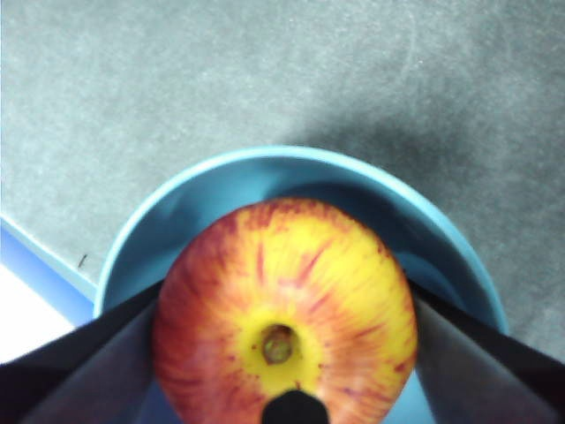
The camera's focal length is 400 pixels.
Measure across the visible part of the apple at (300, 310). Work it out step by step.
True size ≈ 6.6 cm
Edges: (155, 310), (413, 310)
Size in pixels = 413 − 155 = 258 px
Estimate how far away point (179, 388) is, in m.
0.09
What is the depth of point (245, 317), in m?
0.09
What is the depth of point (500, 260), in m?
0.15
